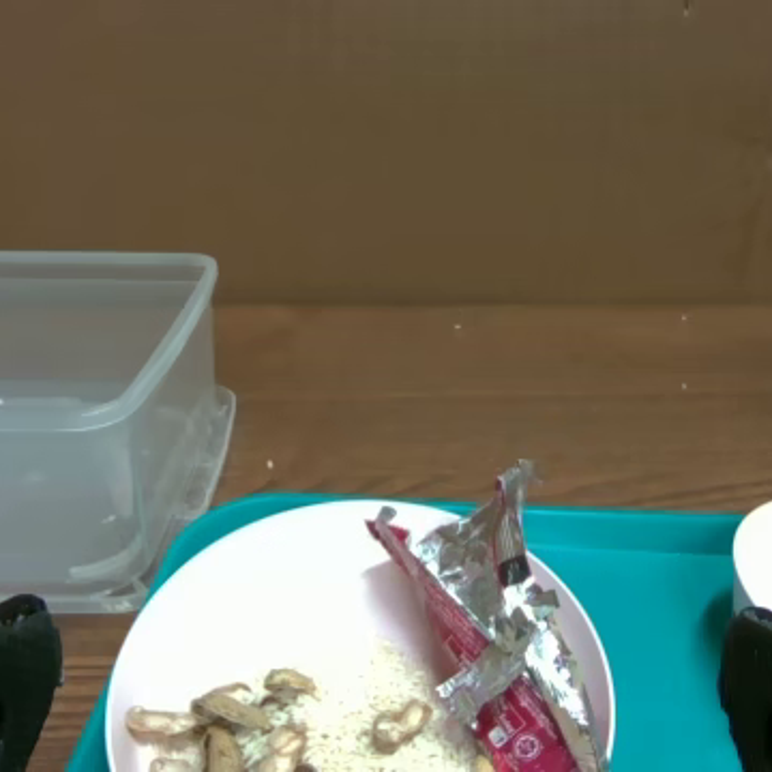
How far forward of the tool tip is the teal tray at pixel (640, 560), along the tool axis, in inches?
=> roughly 7.8 inches
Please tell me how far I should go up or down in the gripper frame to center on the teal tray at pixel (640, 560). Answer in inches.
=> 6.1 inches down
